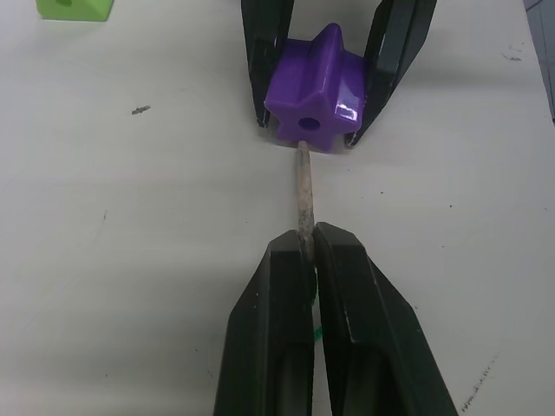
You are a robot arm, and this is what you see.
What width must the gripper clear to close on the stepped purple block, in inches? about 1.2 inches
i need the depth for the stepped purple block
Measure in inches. about 4.2 inches
